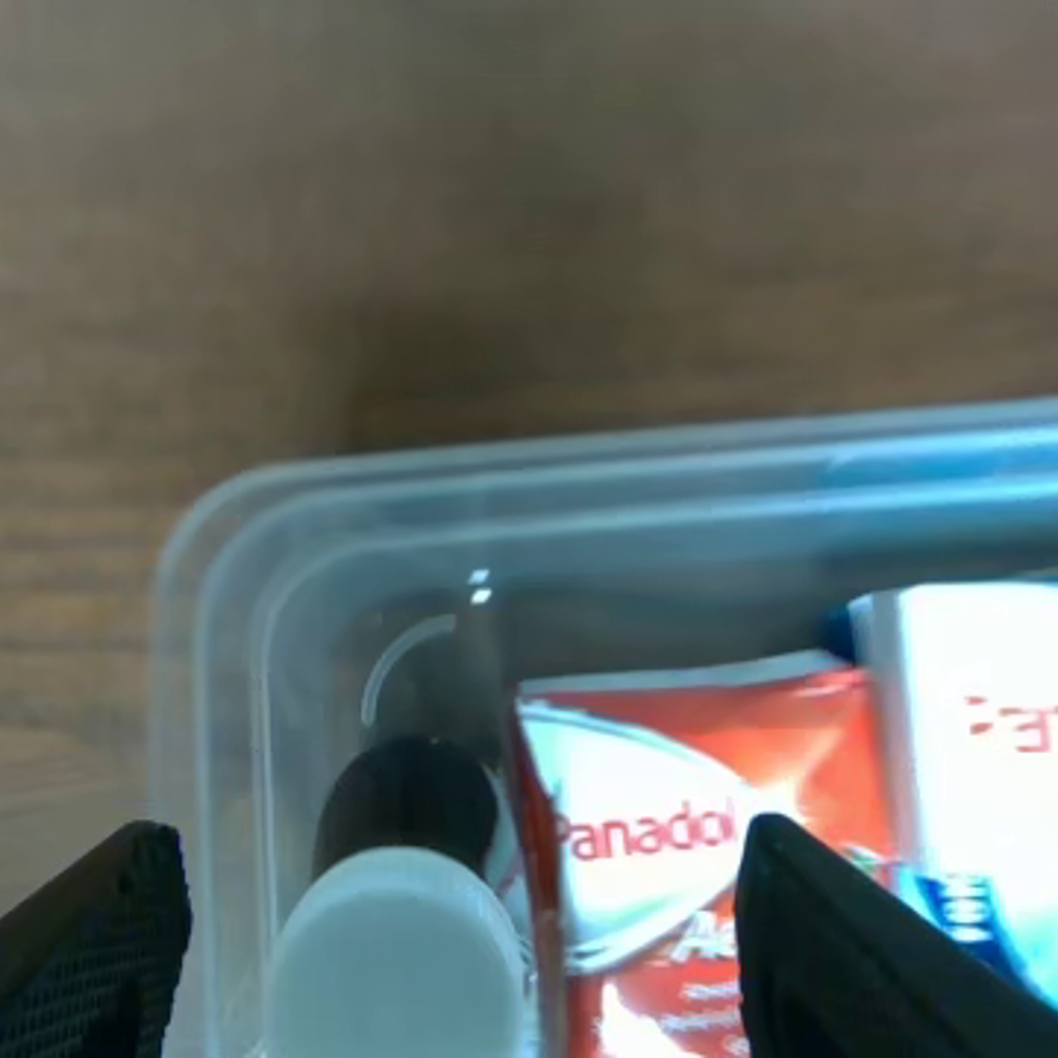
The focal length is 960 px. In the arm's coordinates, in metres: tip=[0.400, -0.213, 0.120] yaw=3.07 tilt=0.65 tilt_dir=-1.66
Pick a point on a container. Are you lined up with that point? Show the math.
Container: pixel (668, 548)
Spot straight below the gripper: (426, 783)
Gap right in the image ≈ 0.057 m
Gap up in the image ≈ 0.055 m
Image right, in the arm's axes = (cos(yaw), sin(yaw)) = (cos(3.07), sin(3.07)) = (-0.997, 0.072)
Image up, in the arm's axes = (-sin(yaw), cos(yaw)) = (-0.072, -0.997)
Move = gap right × image right + gap up × image up = 0.057 × (-0.997, 0.072) + 0.055 × (-0.072, -0.997) = (-0.061, -0.051) m
New position = tip + move = (0.400, -0.213) + (-0.061, -0.051) = (0.339, -0.264) m
Length of the move = √((-0.061)² + (-0.051)²) = 0.080 m
Lined up (within 0.02 m)? 0.080 ≥ 0.02, so no
